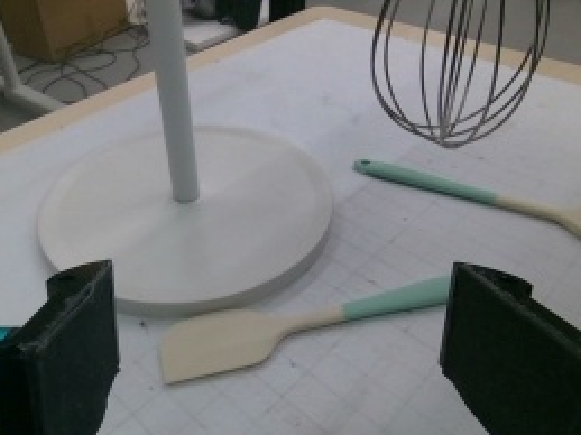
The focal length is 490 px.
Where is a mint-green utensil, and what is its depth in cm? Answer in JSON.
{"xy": [225, 341], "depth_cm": 26.7}
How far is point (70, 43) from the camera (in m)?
2.123
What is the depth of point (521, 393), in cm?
7.5
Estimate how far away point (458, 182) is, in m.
0.370
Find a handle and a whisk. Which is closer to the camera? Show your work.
Handle: pixel (382, 171), depth ≈ 37.4 cm
Whisk: pixel (465, 99), depth ≈ 46.4 cm
Comparison: 37.4 < 46.4
Closer: handle
